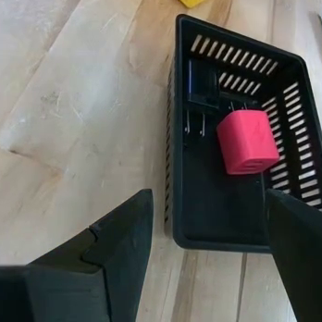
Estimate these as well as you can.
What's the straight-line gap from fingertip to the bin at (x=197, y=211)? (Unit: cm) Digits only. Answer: 10.0
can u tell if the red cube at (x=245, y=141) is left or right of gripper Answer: right
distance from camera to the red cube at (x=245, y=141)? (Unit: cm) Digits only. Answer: 21.1
